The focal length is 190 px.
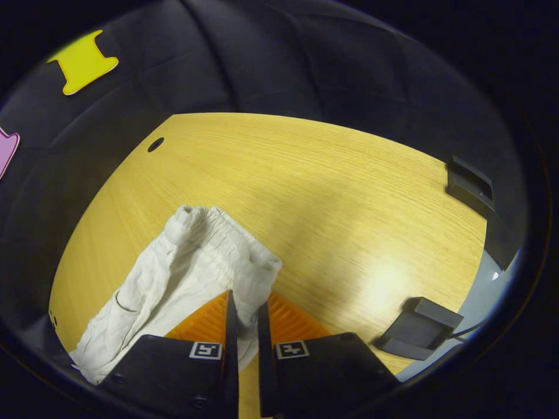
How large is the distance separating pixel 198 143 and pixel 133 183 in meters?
0.175

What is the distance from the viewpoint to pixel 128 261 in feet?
0.615

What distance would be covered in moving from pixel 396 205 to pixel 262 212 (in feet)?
0.435

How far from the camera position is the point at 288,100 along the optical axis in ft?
1.711

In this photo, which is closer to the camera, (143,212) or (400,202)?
(400,202)

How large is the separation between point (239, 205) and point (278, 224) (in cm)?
5.2

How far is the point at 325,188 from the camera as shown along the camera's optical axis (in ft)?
0.591

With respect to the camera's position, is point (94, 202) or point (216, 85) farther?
point (216, 85)

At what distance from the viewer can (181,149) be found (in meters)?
0.308

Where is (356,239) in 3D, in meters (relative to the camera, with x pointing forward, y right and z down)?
(0.145, 0.065, 0.027)

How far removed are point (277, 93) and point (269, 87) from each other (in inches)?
1.43

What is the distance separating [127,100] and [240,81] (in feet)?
1.173

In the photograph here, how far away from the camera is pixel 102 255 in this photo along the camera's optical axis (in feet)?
0.688

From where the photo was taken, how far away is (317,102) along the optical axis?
1.667ft

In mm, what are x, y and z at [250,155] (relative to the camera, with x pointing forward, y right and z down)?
(239, -37, -83)

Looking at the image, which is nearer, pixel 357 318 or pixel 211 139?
pixel 357 318

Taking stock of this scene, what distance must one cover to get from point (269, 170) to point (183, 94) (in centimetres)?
53.4

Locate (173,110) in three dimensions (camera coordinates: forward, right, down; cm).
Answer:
(46.2, -33.1, -38.0)

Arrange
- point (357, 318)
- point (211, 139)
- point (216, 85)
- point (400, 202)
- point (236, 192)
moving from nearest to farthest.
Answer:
point (357, 318) → point (400, 202) → point (236, 192) → point (211, 139) → point (216, 85)

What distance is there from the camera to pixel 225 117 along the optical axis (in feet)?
1.113

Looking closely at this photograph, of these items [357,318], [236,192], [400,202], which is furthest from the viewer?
[236,192]

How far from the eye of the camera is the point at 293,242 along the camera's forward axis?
0.157m

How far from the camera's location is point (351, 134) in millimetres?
214
